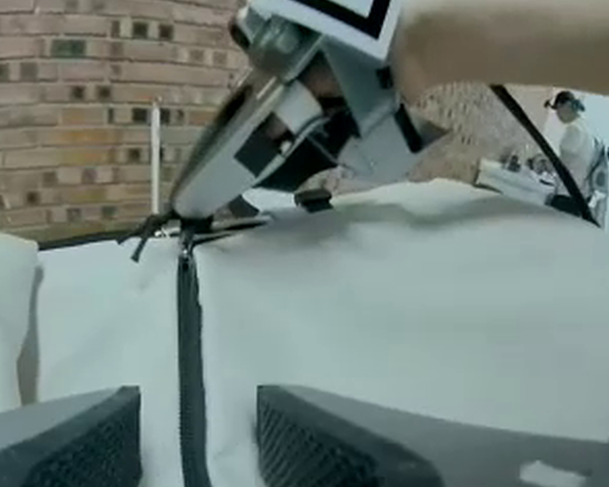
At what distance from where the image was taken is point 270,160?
0.173m

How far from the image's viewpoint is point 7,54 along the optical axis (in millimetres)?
450

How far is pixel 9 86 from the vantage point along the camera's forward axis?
0.484 metres

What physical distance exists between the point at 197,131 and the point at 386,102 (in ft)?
2.822

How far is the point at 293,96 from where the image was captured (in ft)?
0.513

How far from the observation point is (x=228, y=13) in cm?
78.8

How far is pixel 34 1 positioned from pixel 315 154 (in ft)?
2.754

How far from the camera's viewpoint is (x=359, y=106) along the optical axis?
0.518 feet

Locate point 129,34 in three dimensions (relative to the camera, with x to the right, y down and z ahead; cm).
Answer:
(-41.8, -56.4, 63.5)

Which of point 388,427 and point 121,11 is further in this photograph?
point 121,11

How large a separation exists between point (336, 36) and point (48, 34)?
83.3cm

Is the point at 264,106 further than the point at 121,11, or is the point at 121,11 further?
the point at 121,11

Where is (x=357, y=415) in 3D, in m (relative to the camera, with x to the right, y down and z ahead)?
(0.015, 0.042, 0.076)

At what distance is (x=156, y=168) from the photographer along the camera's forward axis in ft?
2.664

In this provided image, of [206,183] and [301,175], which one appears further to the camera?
[301,175]

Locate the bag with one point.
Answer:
(479, 316)

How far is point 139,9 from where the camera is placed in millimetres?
623

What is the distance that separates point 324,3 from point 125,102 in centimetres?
81.6
